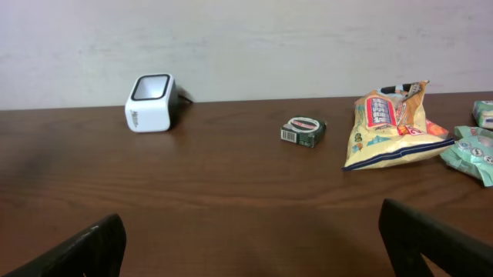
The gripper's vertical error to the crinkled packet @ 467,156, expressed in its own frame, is 8.9 centimeters down.
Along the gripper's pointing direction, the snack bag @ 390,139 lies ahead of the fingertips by 24.6 centimeters.
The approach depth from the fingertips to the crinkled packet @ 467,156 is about 22.0 centimeters.
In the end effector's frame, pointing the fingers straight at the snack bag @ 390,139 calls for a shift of 20.5 centimeters right and 7.7 centimeters down.
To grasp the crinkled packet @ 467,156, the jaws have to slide right.
